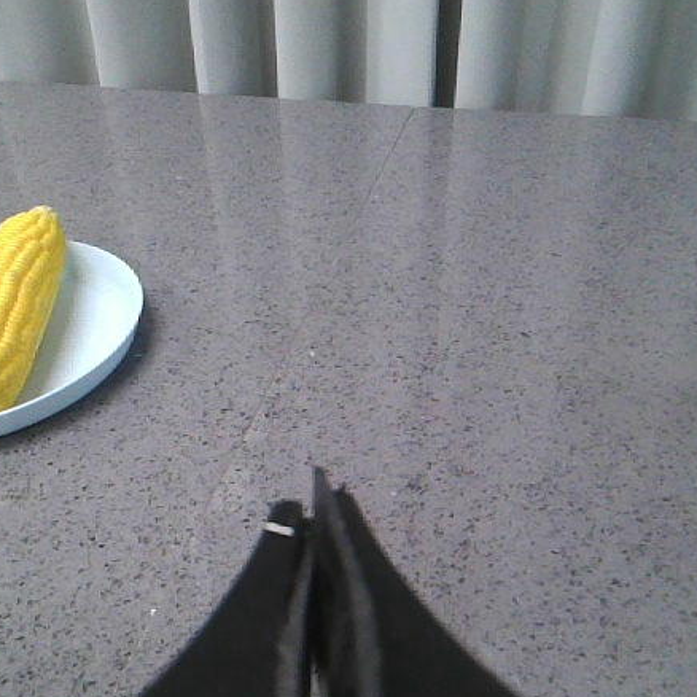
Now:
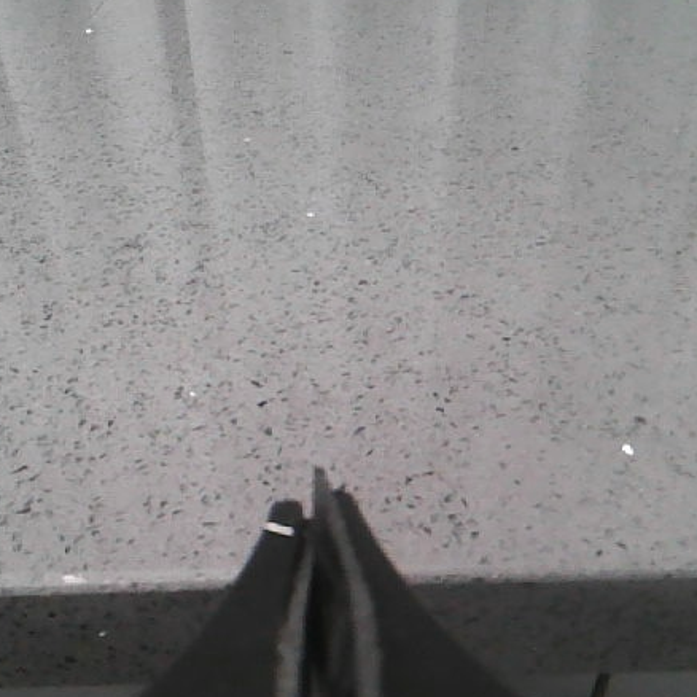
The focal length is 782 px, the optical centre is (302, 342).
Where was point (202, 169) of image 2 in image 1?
[474, 401]
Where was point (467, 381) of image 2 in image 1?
out of view
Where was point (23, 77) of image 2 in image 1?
[321, 250]
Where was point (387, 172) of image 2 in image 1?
[644, 442]
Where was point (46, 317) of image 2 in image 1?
hidden
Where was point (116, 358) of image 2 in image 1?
hidden
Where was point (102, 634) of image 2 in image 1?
out of view
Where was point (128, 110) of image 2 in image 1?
[409, 311]
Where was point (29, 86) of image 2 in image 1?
[327, 265]
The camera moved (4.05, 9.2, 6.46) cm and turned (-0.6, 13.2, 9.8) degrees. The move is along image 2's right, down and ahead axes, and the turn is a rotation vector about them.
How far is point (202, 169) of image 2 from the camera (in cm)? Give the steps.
Same point in image 1: (474, 401)
Lens distortion: small
Without the rotation = (474, 401) rotated by (0.6, -13.2, -9.8) degrees = (299, 377)
Parallax in y = 377 - 169 = 208 px
Pixels from centre = 377 - 342 = 35 px
Depth = (focal length * move down - pixels from centre * move ahead) / parallax = (782 * 9.2 - 35 * 6.46) / 208 = (7194.4 - 226.1) / 208 = 6968.3 / 208 = 33.5 cm
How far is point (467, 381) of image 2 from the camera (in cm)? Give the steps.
Same point in image 1: out of view, so can't triangulate
Estimated depth ≈ 21.4 cm
